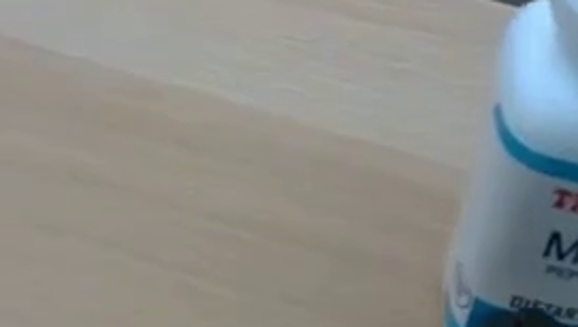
From this vantage point, how far off is pixel x=316, y=263 (cm)?
Answer: 14.6
Please tell me the depth of pixel x=310, y=208 as seen from the camera. Give it in cm.
Answer: 15.7
farther from camera: pixel x=557, y=71 or pixel x=9, y=193?
Answer: pixel x=9, y=193
What's the camera's distance to pixel x=131, y=172 (cm)?
Answer: 16.5
how far away is pixel x=557, y=71 from pixel x=107, y=107
Give it in cm.
Answer: 11.7
Estimate depth: pixel x=261, y=41. Give it in cm.
Answer: 20.5
How far is pixel x=107, y=107 from where the picture was taken (cm)?
Answer: 18.1
